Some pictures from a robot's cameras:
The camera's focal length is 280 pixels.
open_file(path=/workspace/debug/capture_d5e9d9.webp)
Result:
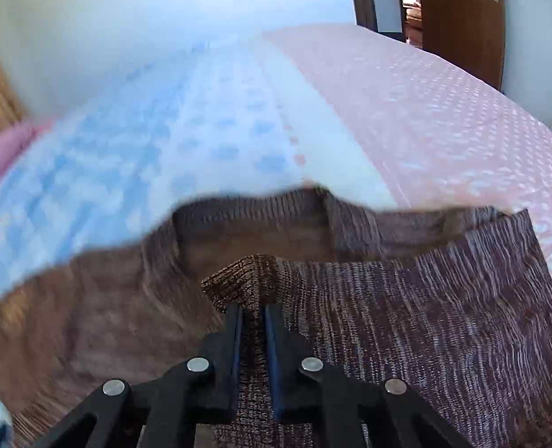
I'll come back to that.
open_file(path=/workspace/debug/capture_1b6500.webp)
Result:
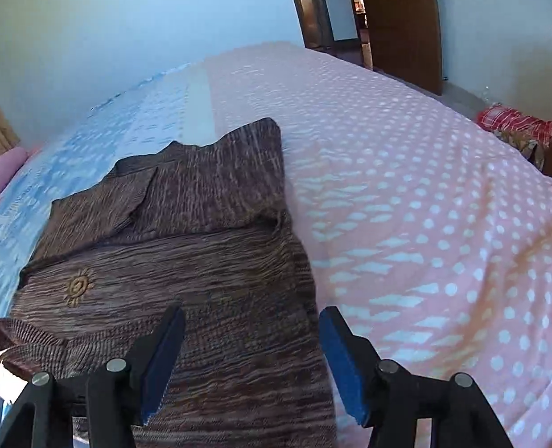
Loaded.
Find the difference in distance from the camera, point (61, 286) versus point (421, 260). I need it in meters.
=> Point (61, 286) is farther by 0.058 metres.
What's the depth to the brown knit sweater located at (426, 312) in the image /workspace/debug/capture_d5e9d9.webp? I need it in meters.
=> About 0.131 metres from the camera.
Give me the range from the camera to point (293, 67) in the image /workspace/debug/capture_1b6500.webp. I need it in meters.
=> Estimated at 0.671 metres.
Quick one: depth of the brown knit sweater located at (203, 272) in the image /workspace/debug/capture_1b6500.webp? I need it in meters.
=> 0.230 metres from the camera.
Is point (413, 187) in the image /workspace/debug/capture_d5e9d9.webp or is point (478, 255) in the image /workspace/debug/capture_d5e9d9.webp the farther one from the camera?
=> Point (413, 187) in the image /workspace/debug/capture_d5e9d9.webp is farther.
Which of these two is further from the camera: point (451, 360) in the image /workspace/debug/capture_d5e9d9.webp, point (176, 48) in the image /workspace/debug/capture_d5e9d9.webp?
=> Point (176, 48) in the image /workspace/debug/capture_d5e9d9.webp is farther.
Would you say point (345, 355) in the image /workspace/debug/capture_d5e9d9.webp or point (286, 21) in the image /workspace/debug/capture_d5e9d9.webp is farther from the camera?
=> Point (286, 21) in the image /workspace/debug/capture_d5e9d9.webp is deeper.
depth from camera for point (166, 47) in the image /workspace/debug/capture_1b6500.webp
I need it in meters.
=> I'd say 1.764 metres.
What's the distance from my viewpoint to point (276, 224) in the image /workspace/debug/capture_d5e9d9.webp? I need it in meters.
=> Close to 0.189 metres.
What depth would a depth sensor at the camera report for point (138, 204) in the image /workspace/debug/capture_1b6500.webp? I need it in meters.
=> The depth is 0.323 metres.
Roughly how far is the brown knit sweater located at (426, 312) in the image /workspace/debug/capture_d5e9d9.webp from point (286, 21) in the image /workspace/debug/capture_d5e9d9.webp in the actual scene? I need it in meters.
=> It comes to 2.121 metres.
